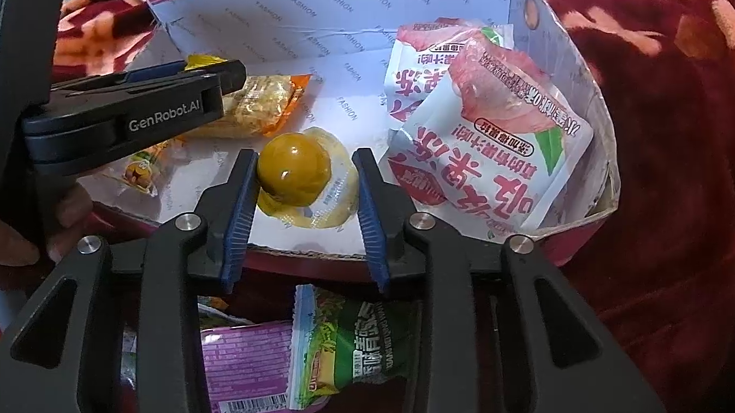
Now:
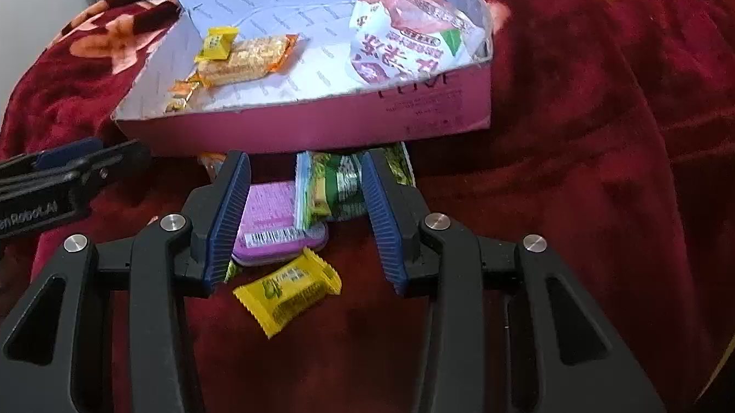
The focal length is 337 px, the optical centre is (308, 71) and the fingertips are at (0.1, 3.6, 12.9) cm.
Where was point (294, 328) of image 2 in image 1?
out of view
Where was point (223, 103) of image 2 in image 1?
[200, 167]
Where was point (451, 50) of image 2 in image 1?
[548, 165]
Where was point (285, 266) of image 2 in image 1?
out of view
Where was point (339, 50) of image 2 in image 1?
[364, 107]
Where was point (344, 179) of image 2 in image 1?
[364, 363]
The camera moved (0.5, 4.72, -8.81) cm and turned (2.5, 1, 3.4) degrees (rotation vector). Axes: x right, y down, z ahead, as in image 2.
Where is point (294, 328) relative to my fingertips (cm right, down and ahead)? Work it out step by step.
In image 1: out of view, so can't triangulate
Estimated depth ≈ 12.5 cm
Right of the camera ≈ -0.7 cm
Down from the camera ≈ 12.1 cm
Offset = (right, down, depth) − fingertips = (-0.7, 12.1, 12.5) − (0.1, 3.6, 12.9) = (-0.8, 8.5, -0.4) cm
If I closed now, would that point be between the fingertips? no
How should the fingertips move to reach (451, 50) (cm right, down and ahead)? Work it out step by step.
In image 1: (548, 165)
Lens distortion: too large to triangulate
Estimated depth ≈ 18.8 cm
Right of the camera ≈ 8.6 cm
Down from the camera ≈ -1.3 cm
Offset = (right, down, depth) − fingertips = (8.6, -1.3, 18.8) − (0.1, 3.6, 12.9) = (8.5, -4.9, 5.9) cm
If I closed now, would that point be between the fingertips? no
